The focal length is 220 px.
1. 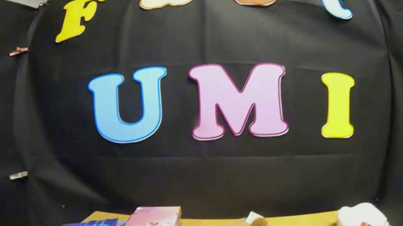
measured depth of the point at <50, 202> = 32.4 inches
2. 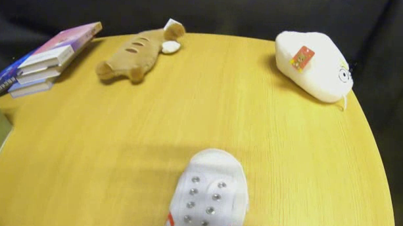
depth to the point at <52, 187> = 10.4 inches
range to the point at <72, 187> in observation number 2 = 10.4 inches
